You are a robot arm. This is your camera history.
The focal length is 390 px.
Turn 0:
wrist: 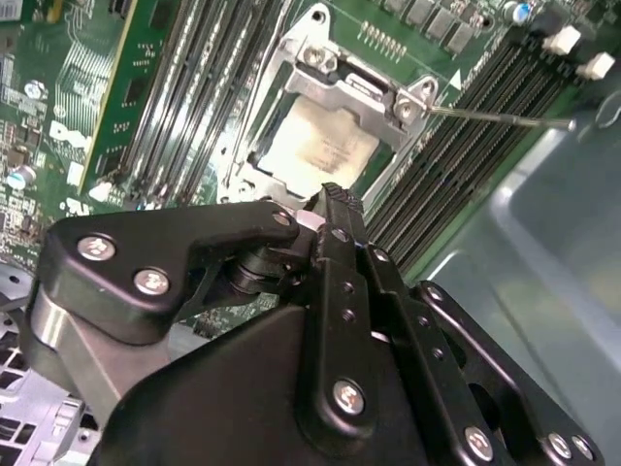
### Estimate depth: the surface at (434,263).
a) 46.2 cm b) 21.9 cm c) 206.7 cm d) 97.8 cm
b

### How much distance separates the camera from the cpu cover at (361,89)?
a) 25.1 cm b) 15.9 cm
b

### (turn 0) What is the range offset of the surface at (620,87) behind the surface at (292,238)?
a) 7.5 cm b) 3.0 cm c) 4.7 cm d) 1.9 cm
c

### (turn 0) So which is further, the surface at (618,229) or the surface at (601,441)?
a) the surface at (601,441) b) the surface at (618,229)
b

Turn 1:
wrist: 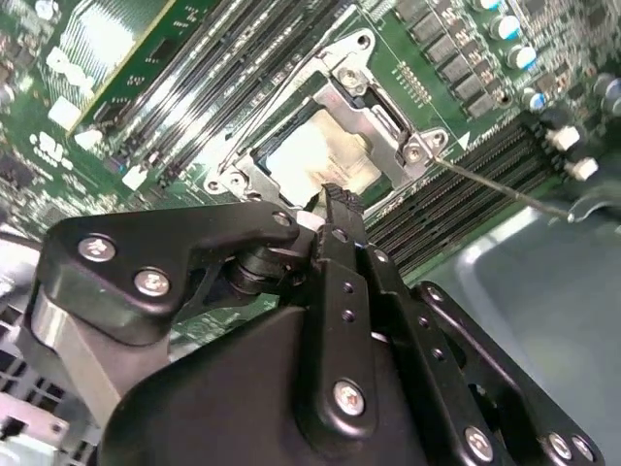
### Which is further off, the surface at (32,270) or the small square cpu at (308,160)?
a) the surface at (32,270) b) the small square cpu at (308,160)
a

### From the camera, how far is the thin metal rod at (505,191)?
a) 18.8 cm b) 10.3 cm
a

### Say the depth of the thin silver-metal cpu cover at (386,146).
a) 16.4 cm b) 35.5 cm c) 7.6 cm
a

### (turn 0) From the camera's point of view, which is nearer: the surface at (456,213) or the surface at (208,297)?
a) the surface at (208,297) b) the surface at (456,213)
a

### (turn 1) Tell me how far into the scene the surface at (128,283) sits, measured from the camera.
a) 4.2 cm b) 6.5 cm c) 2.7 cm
b

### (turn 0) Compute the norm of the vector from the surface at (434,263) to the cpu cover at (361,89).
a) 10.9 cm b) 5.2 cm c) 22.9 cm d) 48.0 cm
a

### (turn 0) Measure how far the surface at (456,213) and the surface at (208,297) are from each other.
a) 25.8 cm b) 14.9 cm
b

